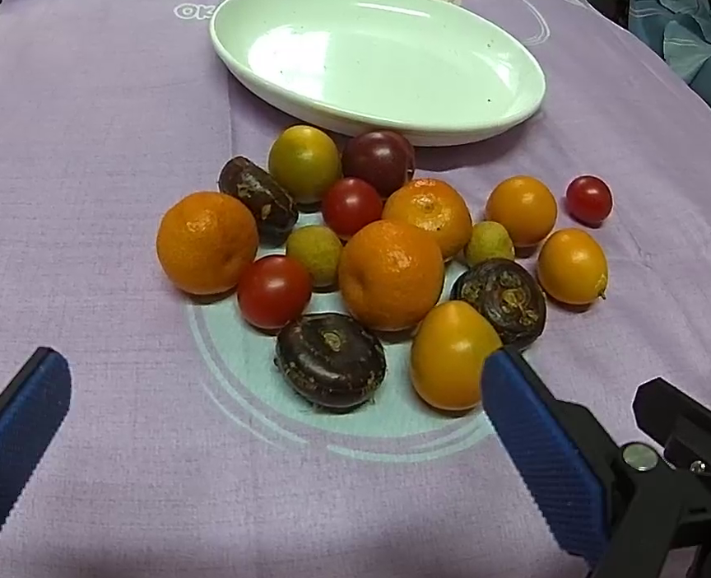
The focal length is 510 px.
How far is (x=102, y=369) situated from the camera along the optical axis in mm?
182

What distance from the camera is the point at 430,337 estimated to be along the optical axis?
0.614ft

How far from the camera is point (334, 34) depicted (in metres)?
0.384

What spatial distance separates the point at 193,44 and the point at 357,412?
310 millimetres

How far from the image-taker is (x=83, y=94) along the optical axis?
289 millimetres

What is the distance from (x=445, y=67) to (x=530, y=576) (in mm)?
357

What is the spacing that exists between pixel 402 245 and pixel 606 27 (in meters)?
0.523

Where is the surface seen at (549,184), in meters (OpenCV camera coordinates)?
(0.127, -0.063, 0.307)

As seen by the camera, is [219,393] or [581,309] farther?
[581,309]

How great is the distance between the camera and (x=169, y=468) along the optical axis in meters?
0.165

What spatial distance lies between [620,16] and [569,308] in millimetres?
1238

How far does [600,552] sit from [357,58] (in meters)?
0.368

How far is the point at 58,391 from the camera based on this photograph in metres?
0.097

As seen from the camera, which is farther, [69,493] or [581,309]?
[581,309]

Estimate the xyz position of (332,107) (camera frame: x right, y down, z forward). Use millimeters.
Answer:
(-11, -96, 258)

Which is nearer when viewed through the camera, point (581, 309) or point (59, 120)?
point (581, 309)

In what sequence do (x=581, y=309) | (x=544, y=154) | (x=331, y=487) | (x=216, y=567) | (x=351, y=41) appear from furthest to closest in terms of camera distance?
(x=351, y=41) → (x=544, y=154) → (x=581, y=309) → (x=331, y=487) → (x=216, y=567)

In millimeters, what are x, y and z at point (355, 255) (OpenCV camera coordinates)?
(0, -13, 201)

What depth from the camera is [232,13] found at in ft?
1.104

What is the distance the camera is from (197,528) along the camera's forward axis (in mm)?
153

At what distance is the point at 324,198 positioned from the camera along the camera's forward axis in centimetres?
24.0

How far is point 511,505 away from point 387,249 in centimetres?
11.3

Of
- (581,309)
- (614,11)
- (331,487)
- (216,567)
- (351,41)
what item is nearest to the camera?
(216,567)
